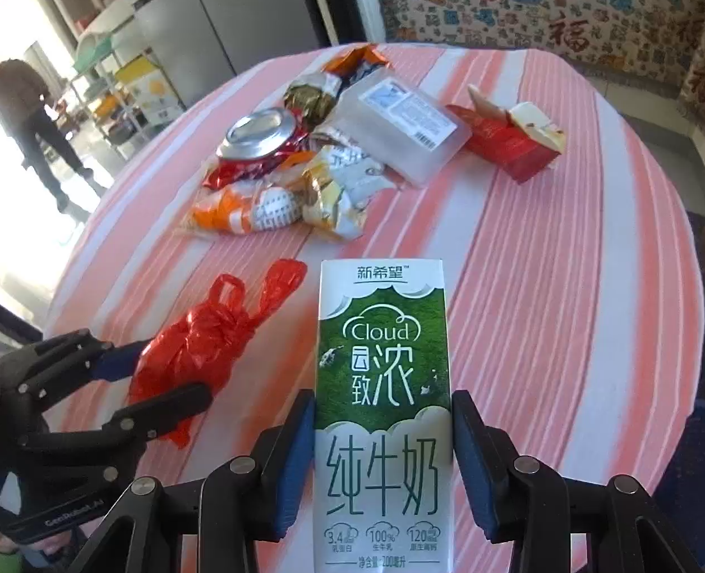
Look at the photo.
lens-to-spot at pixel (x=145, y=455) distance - 0.20 m
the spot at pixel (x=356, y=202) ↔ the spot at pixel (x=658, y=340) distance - 0.21 m
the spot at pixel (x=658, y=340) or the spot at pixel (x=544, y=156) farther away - the spot at pixel (x=544, y=156)
